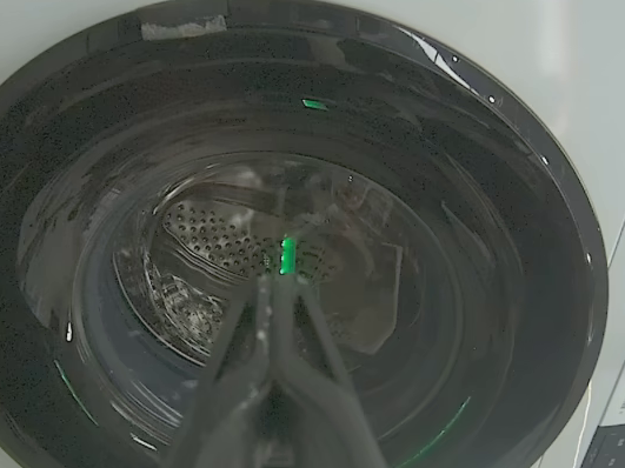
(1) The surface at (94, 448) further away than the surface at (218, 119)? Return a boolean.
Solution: true
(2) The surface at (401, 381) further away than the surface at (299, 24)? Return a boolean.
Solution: true
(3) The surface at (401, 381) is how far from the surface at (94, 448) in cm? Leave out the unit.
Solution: 27.6
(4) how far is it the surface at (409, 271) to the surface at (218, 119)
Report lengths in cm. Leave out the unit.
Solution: 19.2
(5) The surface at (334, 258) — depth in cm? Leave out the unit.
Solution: 47.2
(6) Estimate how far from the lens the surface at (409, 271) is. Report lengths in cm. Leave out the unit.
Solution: 45.9
